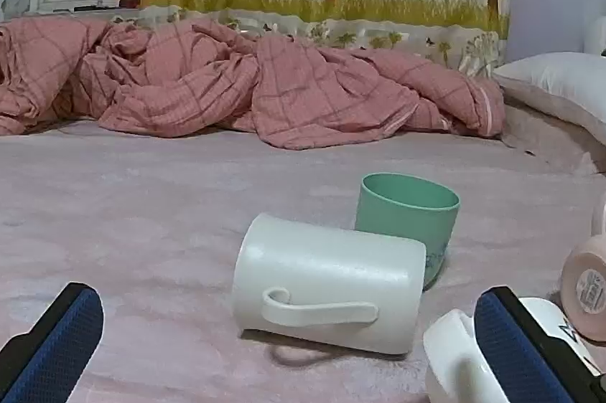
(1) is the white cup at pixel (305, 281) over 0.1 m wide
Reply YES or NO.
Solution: NO.
